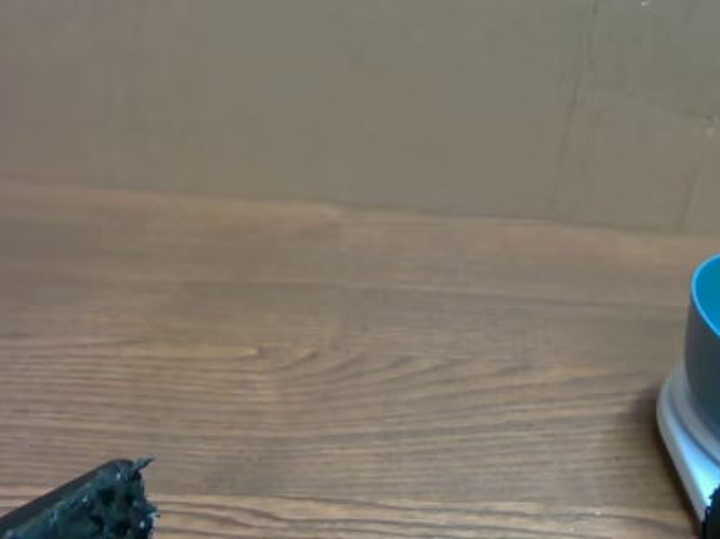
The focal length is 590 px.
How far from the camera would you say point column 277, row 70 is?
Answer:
56.7 cm.
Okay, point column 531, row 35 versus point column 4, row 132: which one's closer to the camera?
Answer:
Point column 531, row 35.
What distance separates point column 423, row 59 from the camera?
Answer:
55.0 cm.
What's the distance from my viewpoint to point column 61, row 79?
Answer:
59.0 cm.
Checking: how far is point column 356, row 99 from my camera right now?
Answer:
57.3 cm.
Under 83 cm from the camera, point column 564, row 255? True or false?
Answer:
True.
